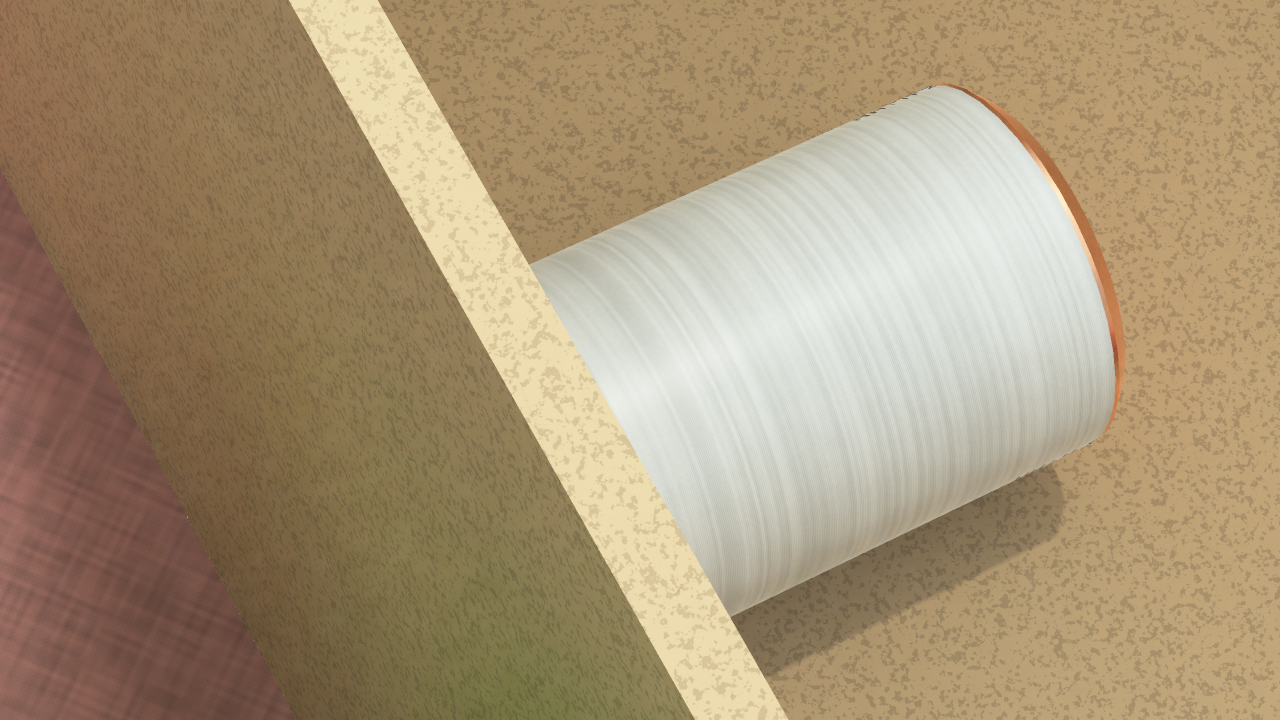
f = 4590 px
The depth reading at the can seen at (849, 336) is 82 centimeters.
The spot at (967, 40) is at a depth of 93 centimeters.
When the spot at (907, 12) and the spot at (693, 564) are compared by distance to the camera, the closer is the spot at (693, 564).
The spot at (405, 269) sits 67 centimeters from the camera.
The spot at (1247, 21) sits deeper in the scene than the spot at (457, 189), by 28 centimeters.
